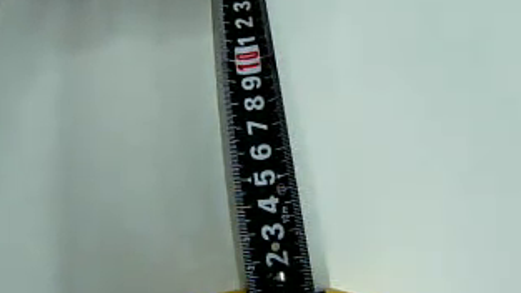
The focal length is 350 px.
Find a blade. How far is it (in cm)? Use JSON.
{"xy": [255, 142], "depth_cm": 12.3}
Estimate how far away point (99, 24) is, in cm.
17.1
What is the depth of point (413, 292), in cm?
12.4
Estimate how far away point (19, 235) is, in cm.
13.3
